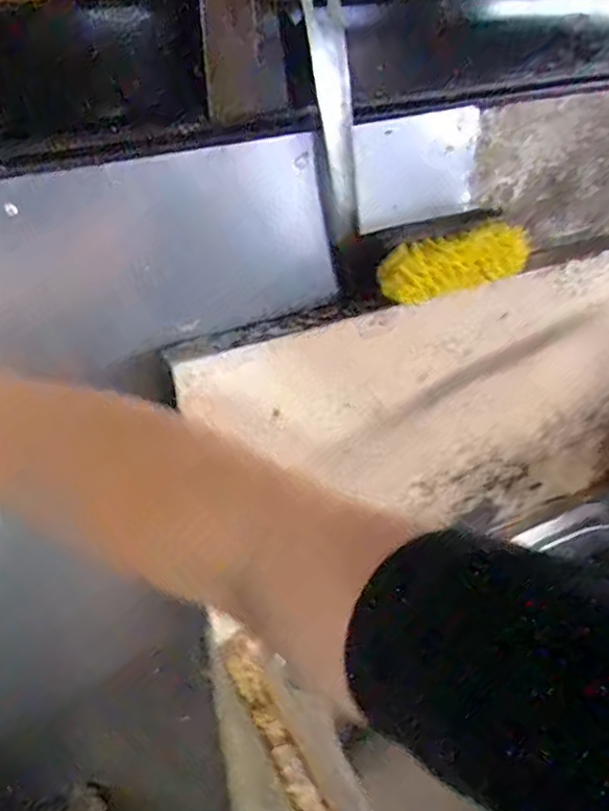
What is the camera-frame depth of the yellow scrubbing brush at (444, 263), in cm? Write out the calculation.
Edge pixels: (377, 283), (530, 238)
Physical size across the line of sight ≈ 12.1 cm
Size in pixels = √((530 - 377)² + (283 - 238)²) = 159 px
Focal length ≈ 650 px
Depth = focal length × physical size / size in pixels = 650 × 12.1 / 159 = 49.5 cm
